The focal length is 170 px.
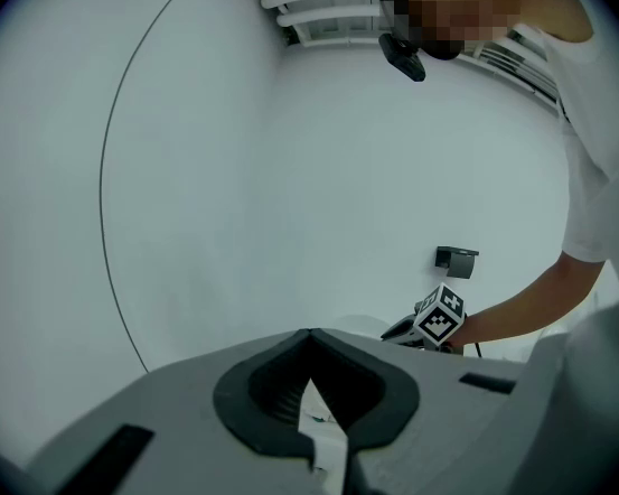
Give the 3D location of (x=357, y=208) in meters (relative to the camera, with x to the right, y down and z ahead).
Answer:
(0.244, -0.196, 0.826)

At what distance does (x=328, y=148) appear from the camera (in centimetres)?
85.6

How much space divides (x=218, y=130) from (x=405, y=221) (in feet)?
3.288

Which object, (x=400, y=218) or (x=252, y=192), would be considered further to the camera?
(x=252, y=192)

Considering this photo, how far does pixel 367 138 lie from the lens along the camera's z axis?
0.804 m

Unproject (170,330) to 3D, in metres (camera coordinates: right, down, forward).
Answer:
(-0.552, 0.335, 0.517)

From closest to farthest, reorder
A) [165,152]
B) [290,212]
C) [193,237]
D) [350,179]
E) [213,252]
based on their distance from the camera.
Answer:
[165,152]
[193,237]
[213,252]
[350,179]
[290,212]

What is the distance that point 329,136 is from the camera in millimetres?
853

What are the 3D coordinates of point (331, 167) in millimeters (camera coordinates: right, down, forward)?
(121, -431, 853)

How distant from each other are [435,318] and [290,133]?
1.105 metres

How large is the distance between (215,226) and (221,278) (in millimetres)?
270

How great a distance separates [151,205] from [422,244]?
3.731ft

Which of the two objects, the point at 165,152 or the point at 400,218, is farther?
the point at 400,218

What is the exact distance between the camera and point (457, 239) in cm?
70.5

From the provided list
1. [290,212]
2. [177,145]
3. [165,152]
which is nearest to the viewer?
[165,152]

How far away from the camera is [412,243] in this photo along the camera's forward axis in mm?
764

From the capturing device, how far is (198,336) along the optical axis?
0.662 m

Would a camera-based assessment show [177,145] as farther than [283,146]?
No

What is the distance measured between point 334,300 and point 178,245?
29.91 inches

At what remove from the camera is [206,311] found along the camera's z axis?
716mm

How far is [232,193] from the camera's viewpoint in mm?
823

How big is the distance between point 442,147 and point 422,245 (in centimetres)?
56.8

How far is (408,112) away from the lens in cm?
74.1
